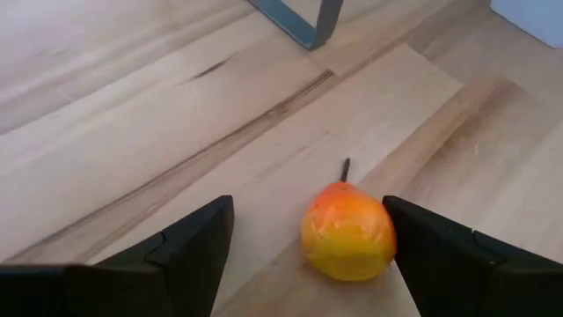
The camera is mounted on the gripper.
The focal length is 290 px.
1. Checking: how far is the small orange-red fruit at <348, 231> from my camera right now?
88 mm
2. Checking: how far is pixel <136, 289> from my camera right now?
48 mm
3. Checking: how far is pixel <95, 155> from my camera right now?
116 mm
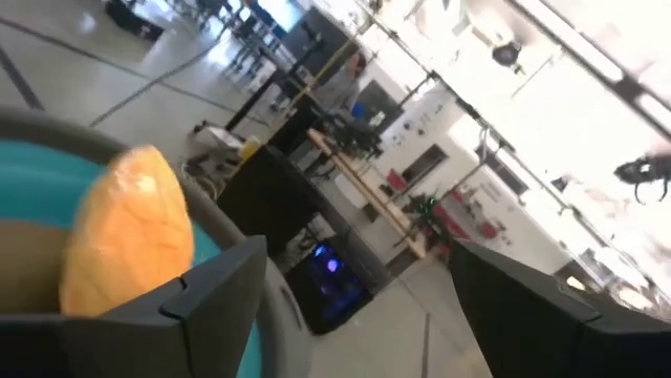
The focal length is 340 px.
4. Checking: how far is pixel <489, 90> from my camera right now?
3347 mm
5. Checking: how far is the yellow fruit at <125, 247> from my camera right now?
135 mm
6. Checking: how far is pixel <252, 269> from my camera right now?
88 mm
